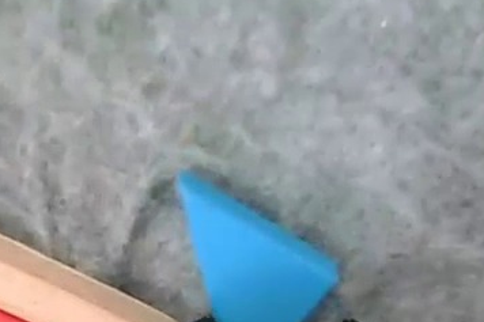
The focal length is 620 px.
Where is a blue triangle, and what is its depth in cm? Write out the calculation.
Position in the image: (265, 276)
Edges: (205, 285), (320, 252)
Size in pixels = sqrt((320 - 205)^2 + (285 - 252)^2) = 120 px
Real size ≈ 2.4 cm
Distance from the camera = focal length * real size / size in pixels = 620 * 2.4 / 120 = 12.4 cm
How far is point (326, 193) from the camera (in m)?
0.123
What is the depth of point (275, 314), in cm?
12.2
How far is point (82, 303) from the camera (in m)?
0.117
